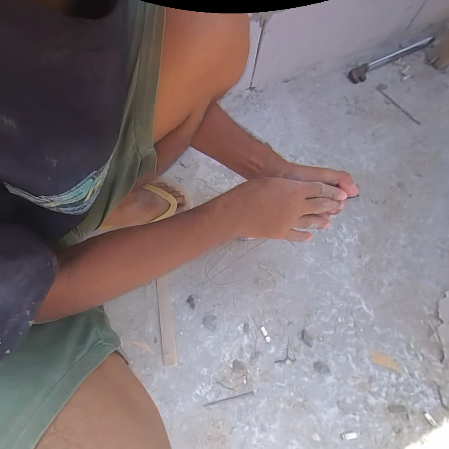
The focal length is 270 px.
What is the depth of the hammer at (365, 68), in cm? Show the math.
Edges: (348, 78), (434, 40)
Actual size across the view ≈ 32.2 cm
Size in the image = √((434 − 348)² + (78 − 40)²) = 94 px
Depth = focal length × actual size / size in the image = 270 × 32.2 / 94 = 92.5 cm
